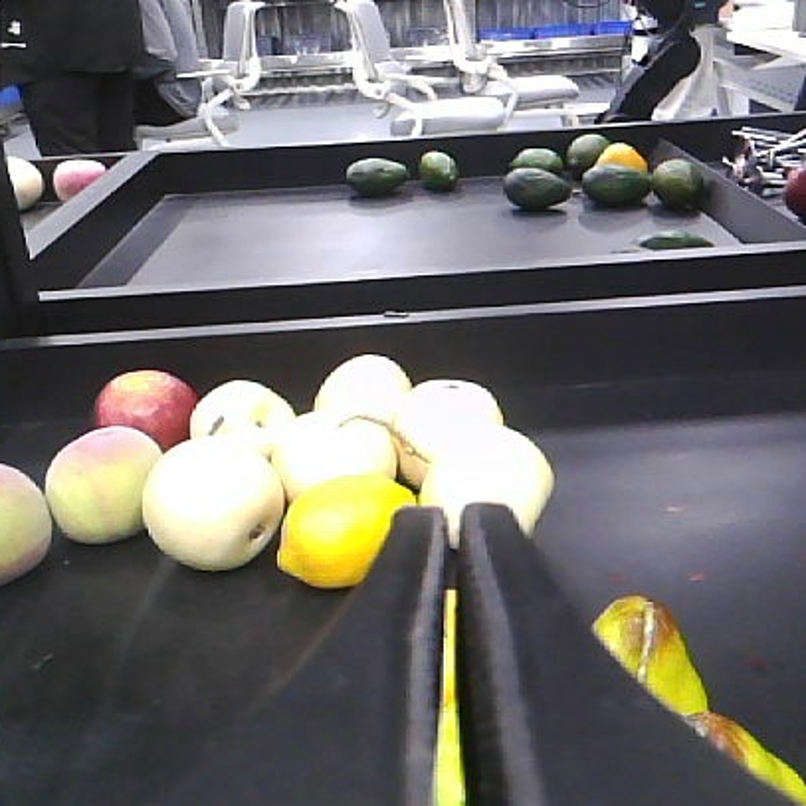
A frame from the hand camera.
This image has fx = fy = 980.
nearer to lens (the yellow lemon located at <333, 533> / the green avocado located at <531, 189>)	The yellow lemon.
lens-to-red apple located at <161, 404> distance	73 centimeters.
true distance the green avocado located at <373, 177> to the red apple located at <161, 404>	83 centimeters.
